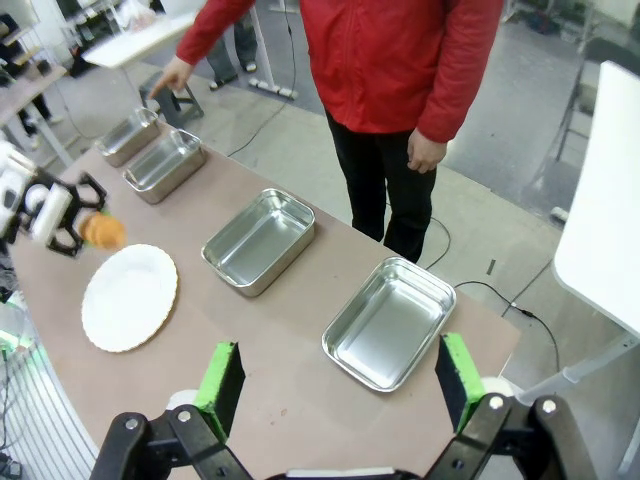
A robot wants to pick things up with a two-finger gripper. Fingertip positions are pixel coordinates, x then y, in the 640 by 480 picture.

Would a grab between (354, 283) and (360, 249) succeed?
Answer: No

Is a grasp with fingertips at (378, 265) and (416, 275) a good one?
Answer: No

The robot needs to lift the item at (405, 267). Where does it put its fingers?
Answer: [[348, 288], [377, 310]]

